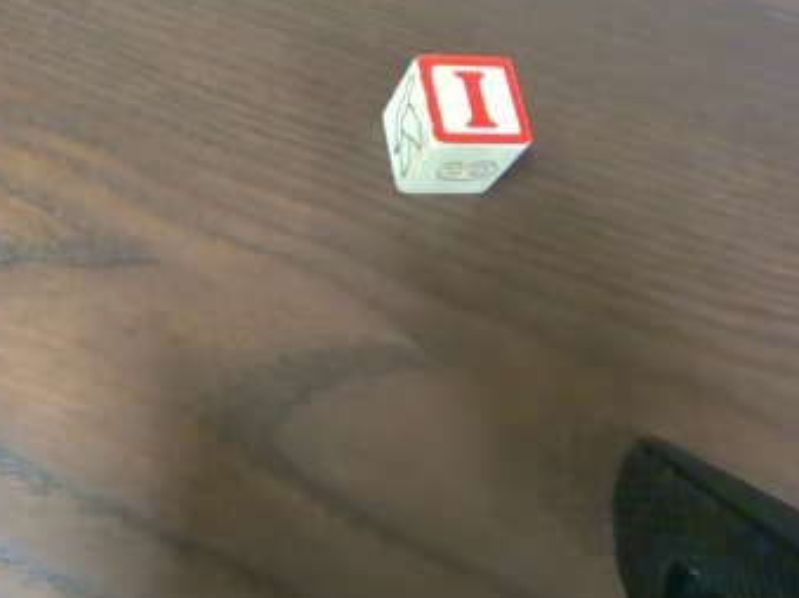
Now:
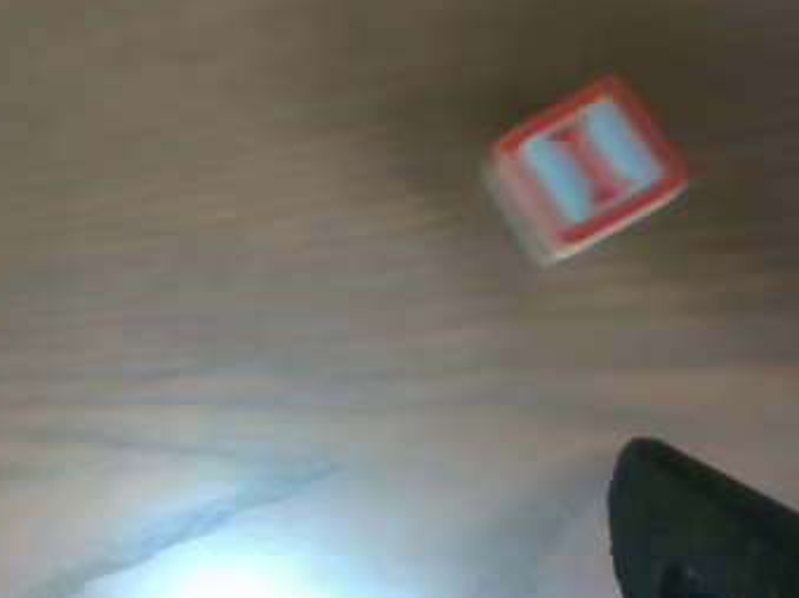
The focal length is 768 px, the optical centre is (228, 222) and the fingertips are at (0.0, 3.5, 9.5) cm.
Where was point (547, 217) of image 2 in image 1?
[432, 118]
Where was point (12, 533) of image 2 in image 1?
out of view
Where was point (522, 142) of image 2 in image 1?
[435, 65]
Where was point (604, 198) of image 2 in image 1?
[473, 126]
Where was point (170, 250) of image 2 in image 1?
[91, 35]
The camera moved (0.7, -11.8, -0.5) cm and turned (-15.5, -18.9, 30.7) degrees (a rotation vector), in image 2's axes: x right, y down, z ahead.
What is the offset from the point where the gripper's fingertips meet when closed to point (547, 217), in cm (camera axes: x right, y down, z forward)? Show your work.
Match in image 1: (432, 118)
Lens distortion: small
Corrected for the turn = (432, 118) rotated by (15.5, 18.9, -30.7) degrees = (594, -329)
Disparity in y = -329 - 217 = -546 px
Pixels from centre = -329 - 222 = -551 px
Depth = (focal length * move down - pixels from centre * move ahead) / disparity = (768 * (-11.8) - (-551) * (-0.5)) / (-546) = (-9062.4 - 275.5) / (-546) = -9337.9 / (-546) = 17.1 cm
Right of the camera = (x - centre x) * depth / focal length = (547 - 228) * 17.1 / 768 = 7.1 cm
Down from the camera = (y - centre y) * depth / focal length = (217 - 222) * 17.1 / 768 = -0.1 cm
From the fingertips = (right, down, depth) - fingertips = (7.1, -0.1, 17.1) - (0.0, 3.5, 9.5) = (7.1, -3.6, 7.6) cm
Between the fingers? no
